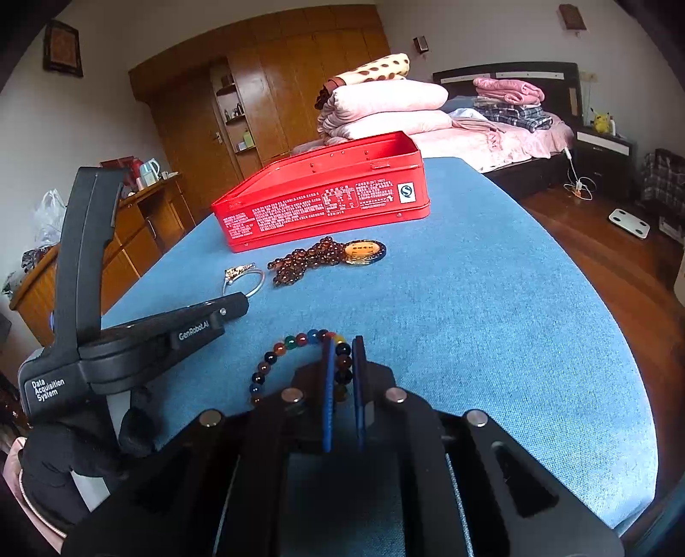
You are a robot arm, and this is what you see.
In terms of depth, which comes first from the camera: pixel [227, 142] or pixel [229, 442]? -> pixel [229, 442]
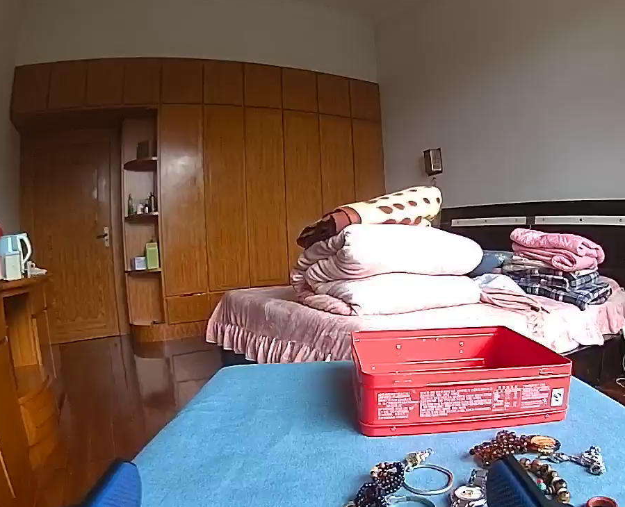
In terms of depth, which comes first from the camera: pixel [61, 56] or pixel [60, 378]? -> pixel [60, 378]
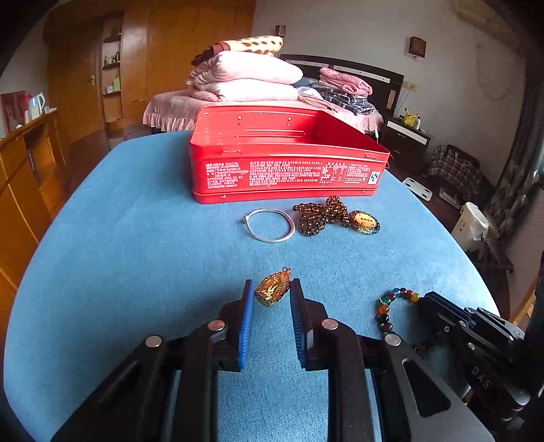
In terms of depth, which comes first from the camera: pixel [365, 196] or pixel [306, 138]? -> pixel [365, 196]
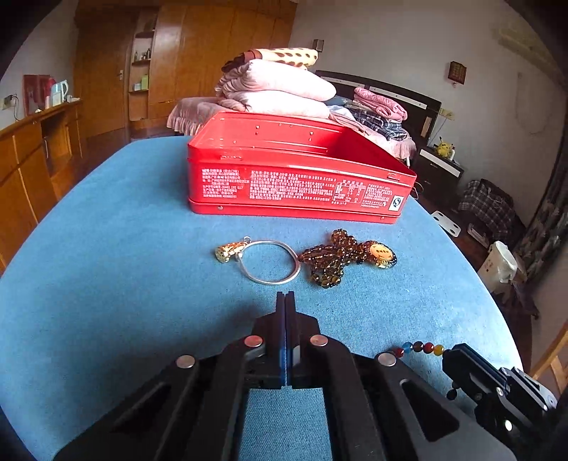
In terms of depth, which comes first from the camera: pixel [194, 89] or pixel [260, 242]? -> pixel [260, 242]
